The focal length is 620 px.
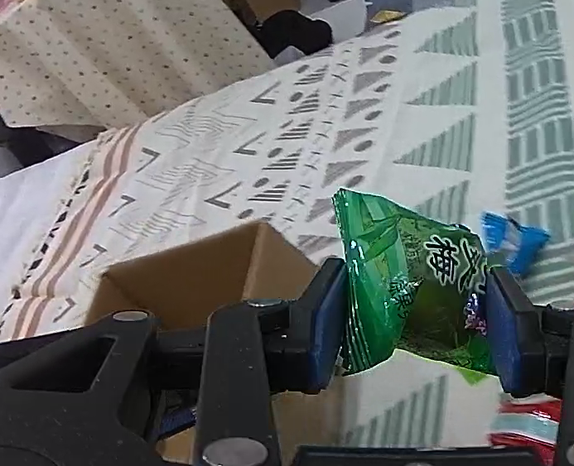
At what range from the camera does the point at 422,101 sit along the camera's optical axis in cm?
53.6

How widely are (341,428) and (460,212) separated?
0.167m

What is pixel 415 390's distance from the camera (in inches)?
13.26

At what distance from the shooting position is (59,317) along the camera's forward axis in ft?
2.126

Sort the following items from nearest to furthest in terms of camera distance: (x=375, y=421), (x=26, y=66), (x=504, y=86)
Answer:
(x=375, y=421)
(x=504, y=86)
(x=26, y=66)

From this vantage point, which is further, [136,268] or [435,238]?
[136,268]

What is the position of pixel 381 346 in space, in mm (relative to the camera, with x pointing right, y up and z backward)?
(18, -23, -123)

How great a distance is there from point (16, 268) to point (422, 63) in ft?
1.971

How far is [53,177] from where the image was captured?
0.950 meters

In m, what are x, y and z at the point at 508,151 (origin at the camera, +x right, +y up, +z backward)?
(0.161, 0.058, -0.427)

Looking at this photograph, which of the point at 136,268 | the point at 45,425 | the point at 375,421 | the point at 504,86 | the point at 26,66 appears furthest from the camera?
the point at 26,66

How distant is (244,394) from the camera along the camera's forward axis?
0.074 m

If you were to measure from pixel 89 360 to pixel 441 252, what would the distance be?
0.249 feet

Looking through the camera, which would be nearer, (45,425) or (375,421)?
(45,425)

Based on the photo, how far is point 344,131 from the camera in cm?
57.4

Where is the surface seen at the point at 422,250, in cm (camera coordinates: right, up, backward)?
(2.8, -0.4, -12.9)

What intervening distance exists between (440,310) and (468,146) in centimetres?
36.0

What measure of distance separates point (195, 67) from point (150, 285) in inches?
25.44

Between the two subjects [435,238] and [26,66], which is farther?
[26,66]

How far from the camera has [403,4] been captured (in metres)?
1.691

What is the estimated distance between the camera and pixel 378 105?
567 mm

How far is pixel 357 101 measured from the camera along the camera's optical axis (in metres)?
0.600

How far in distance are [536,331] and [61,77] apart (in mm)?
986
